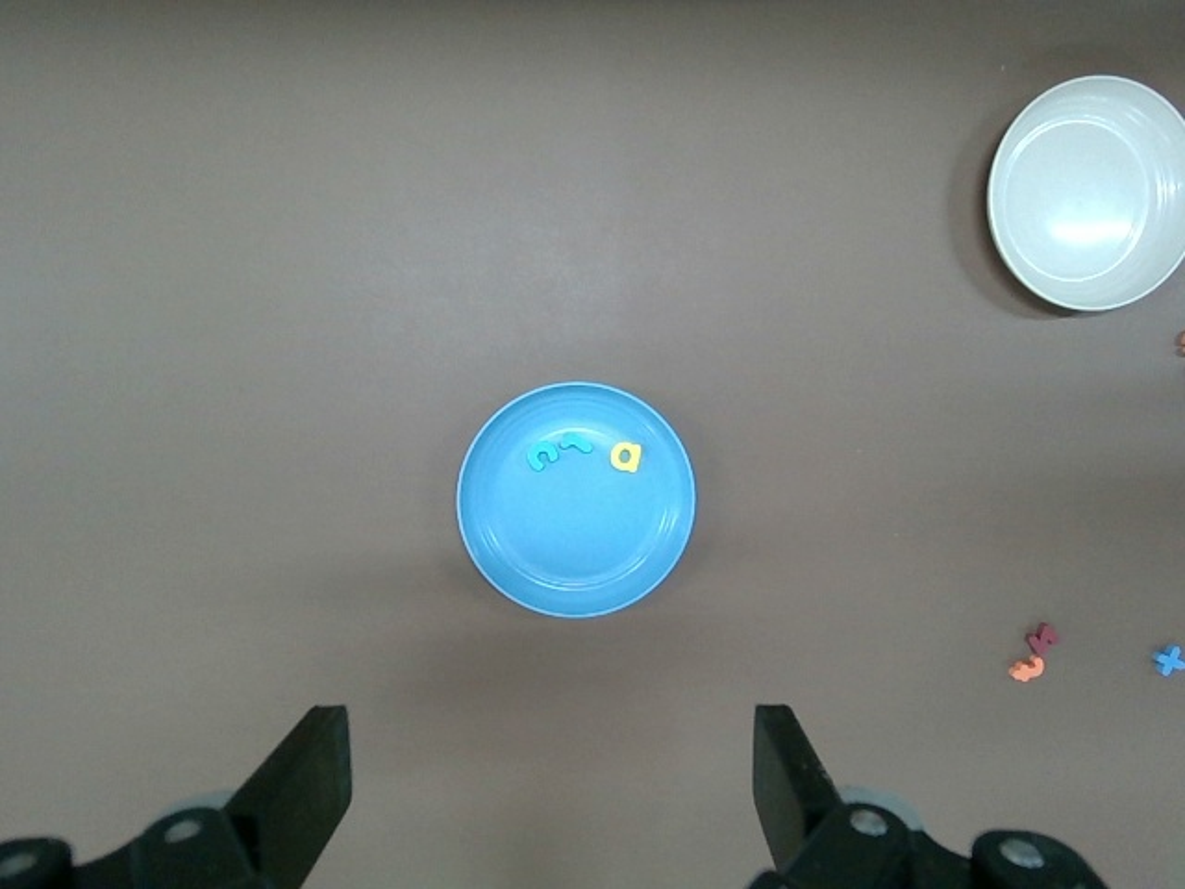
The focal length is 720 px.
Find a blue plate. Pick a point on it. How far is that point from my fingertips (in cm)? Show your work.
Where the fingertips would meet: at (553, 724), depth: about 16.4 cm
Blue plate: at (578, 482), depth: about 61.3 cm
Ahead = object depth - fingertip depth = 61.3 - 16.4 = 44.9 cm
Right of the fingertips: about -0.6 cm
Down from the fingertips: about -3.7 cm
Straight-line distance = sqrt(ahead^2 + right^2 + down^2) = sqrt(44.9^2 + (-0.6)^2 + (-3.7)^2) = 45.1 cm
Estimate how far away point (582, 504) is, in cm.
61.5
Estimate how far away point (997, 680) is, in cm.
67.1
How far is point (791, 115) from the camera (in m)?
0.609
